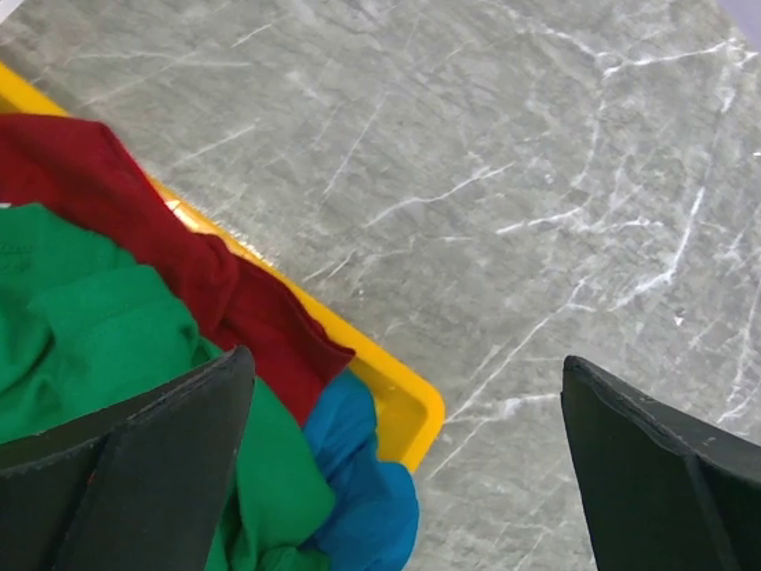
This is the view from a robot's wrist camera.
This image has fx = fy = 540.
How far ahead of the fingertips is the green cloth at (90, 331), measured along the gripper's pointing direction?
~0.032 meters
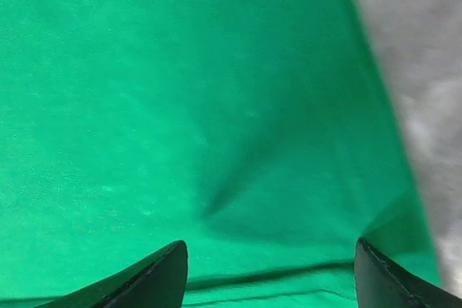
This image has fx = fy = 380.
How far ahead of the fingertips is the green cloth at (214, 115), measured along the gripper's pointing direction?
~0.019 meters
